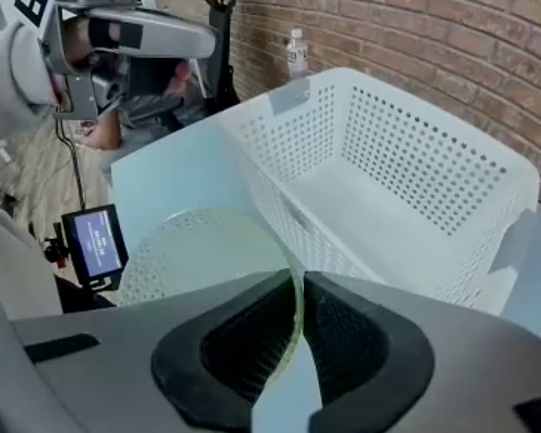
1. Identify the one closer to the camera: the surface at column 125, row 74 or the white perforated basket at pixel column 415, row 151.
The surface at column 125, row 74
2. Identify the one closer to the camera: the surface at column 415, row 147 or the surface at column 108, row 217.
The surface at column 415, row 147
3. Identify the one closer to the camera: the surface at column 451, row 103 or the surface at column 498, row 67.
The surface at column 498, row 67
4. Tell me how far into the scene the surface at column 369, row 11 sits, measured from the camera. Report lengths in centimeters.
About 41.5 cm
5. what depth is the surface at column 209, row 186 at
Report lengths in centimeters.
About 50.7 cm
